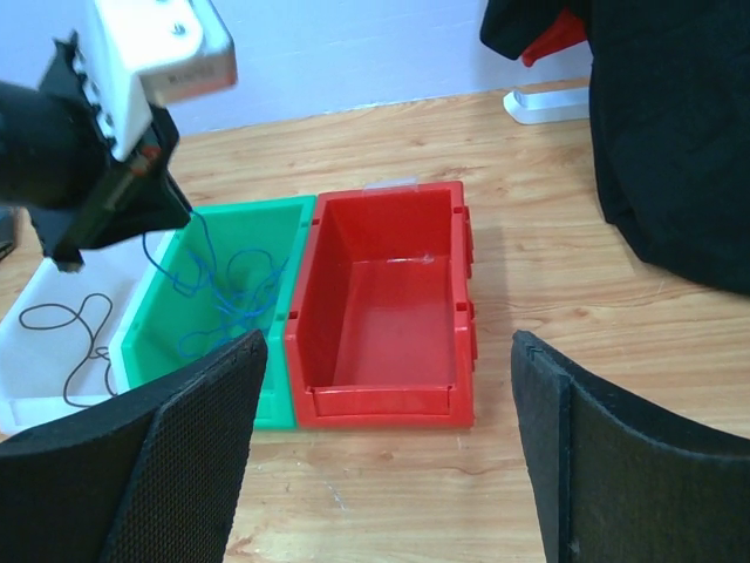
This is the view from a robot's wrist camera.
- Are my finger tips less than 90 cm off from the white bin located at column 11, row 353?
- Yes.
- Are my finger tips less than 14 cm off from the red bin located at column 386, row 294?
- No.
